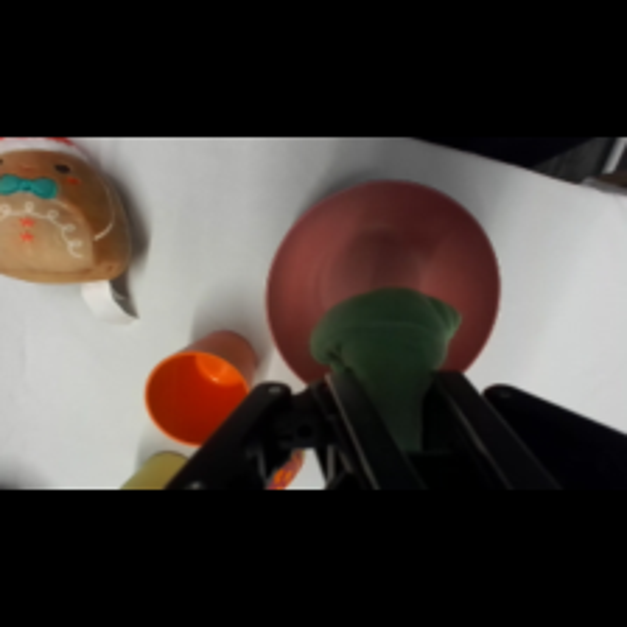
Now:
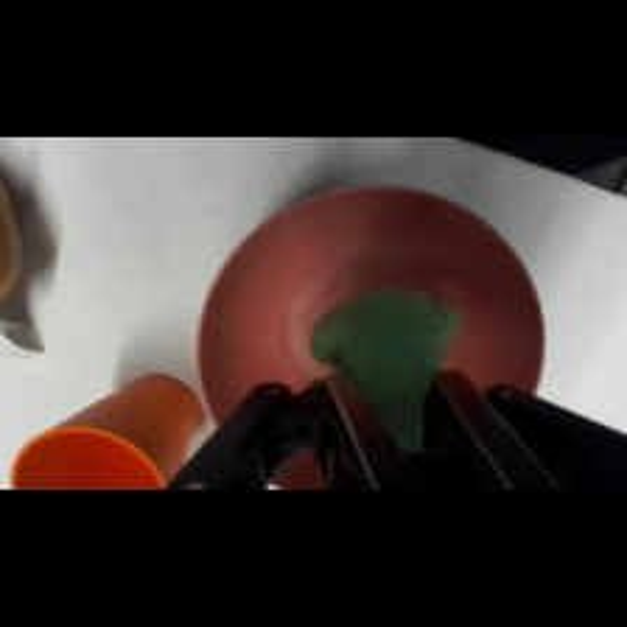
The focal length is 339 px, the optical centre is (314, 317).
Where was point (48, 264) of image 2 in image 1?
[142, 251]
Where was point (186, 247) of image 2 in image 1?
[244, 233]
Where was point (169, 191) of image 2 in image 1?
[232, 193]
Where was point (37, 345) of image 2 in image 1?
[135, 313]
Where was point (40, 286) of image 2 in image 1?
[136, 269]
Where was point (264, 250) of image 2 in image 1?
[309, 230]
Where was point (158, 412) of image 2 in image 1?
[235, 351]
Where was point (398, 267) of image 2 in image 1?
[402, 240]
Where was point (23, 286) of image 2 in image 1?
[126, 268]
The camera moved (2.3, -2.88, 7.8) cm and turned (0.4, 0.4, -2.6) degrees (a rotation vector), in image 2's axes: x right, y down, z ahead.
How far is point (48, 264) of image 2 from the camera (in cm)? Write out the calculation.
Same point in image 1: (142, 251)
Lens distortion: small
Without the rotation = (142, 251) rotated by (-0.4, -0.4, 2.6) degrees = (142, 245)
Disparity in x = 142 - 48 = 94 px
Pixels from centre = 142 - 314 = -172 px
Depth = (focal length * move right - pixels from centre * move ahead) / disparity = (339 * 2.3 - (-172) * 7.8) / 94 = (779.7 - (-1341.6)) / 94 = 2121.3 / 94 = 22.6 cm
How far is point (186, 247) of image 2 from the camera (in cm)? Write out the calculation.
Same point in image 1: (244, 233)
Lens distortion: small
Without the rotation = (244, 233) rotated by (-0.4, -0.4, 2.6) degrees = (245, 232)
Disparity in x = 245 - 186 = 59 px
Pixels from centre = 245 - 314 = -69 px
Depth = (focal length * move right - pixels from centre * move ahead) / disparity = (339 * 2.3 - (-69) * 7.8) / 59 = (779.7 - (-538.2)) / 59 = 1317.9 / 59 = 22.3 cm
